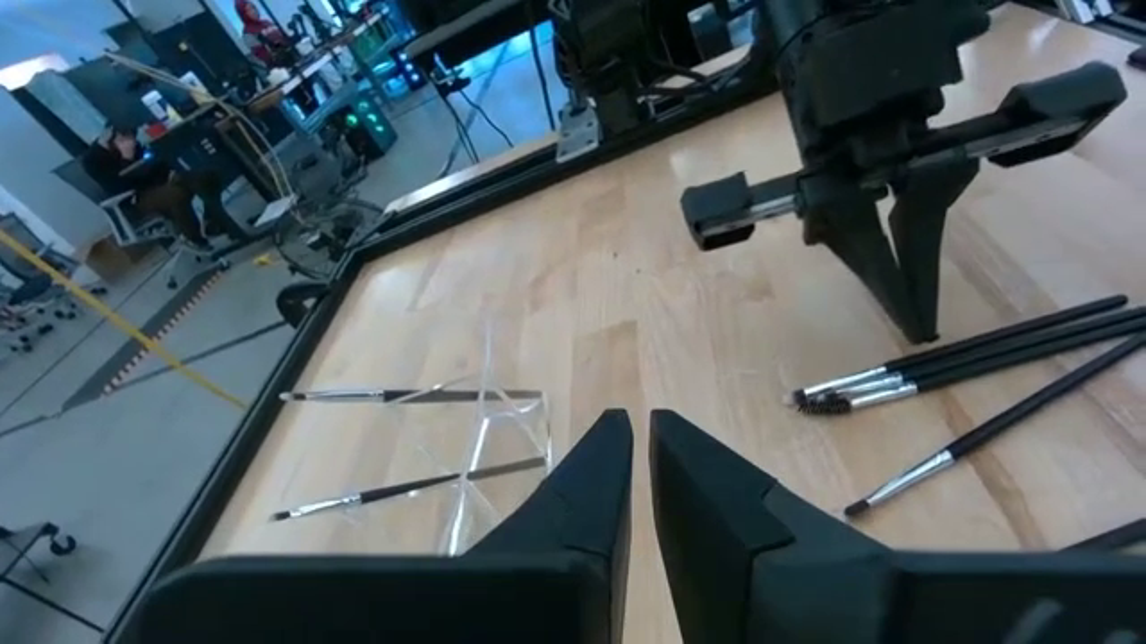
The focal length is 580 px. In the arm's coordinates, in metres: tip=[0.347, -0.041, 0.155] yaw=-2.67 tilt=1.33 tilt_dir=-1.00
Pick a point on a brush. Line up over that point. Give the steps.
Brush: pixel (1068, 383)
Going straight down, the gripper lands: below the image
Offset right in the image ~ 0.150 m
Offset up in the image ~ 0.107 m
Image right, in the arm's axes = (cos(yaw), sin(yaw)) = (cos(-2.67), sin(-2.67)) = (-0.891, -0.454)
Image up, in the arm's axes = (-sin(yaw), cos(yaw)) = (0.454, -0.891)
Move = offset right * image right + offset up * image up = 0.150 * (-0.891, -0.454) + 0.107 * (0.454, -0.891) = (-0.085, -0.163) m
Target = tip + move = (0.347, -0.041) + (-0.085, -0.163) = (0.262, -0.204) m
Length of the move = sqrt((-0.085)**2 + (-0.163)**2) = 0.184 m
Lined up before moving (within 0.02 m)? 0.184 >= 0.02, so no
